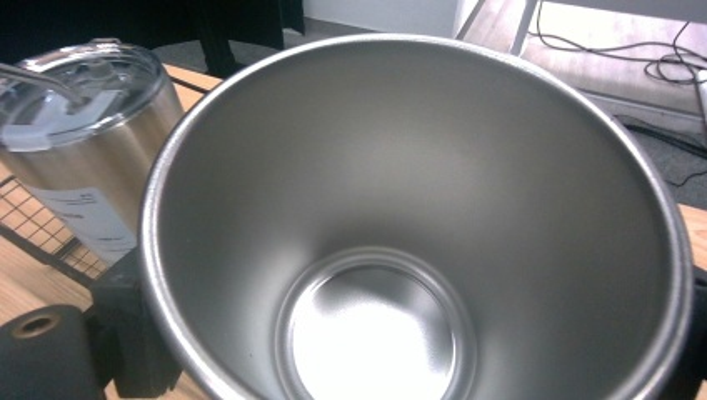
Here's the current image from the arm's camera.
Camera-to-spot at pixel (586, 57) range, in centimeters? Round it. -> 170 centimetres
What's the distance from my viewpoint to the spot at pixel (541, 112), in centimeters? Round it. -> 9 centimetres
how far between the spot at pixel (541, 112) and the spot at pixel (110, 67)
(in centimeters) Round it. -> 21 centimetres
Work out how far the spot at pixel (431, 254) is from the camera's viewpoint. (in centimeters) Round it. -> 14 centimetres
